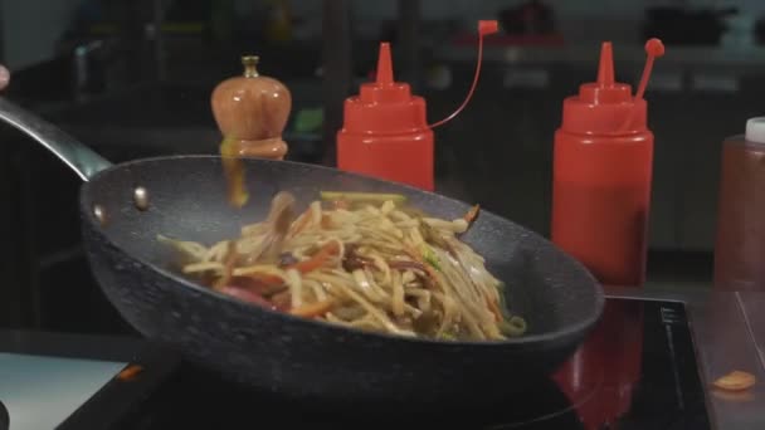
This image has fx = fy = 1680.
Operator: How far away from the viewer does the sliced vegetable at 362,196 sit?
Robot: around 114.1 centimeters
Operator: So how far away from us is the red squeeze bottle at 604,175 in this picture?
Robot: around 119.6 centimeters
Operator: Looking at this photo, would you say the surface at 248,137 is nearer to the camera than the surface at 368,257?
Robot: no
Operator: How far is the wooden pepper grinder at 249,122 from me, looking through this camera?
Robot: around 120.3 centimeters
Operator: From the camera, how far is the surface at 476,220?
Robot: around 114.8 centimeters
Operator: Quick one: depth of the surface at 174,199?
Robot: around 111.9 centimeters
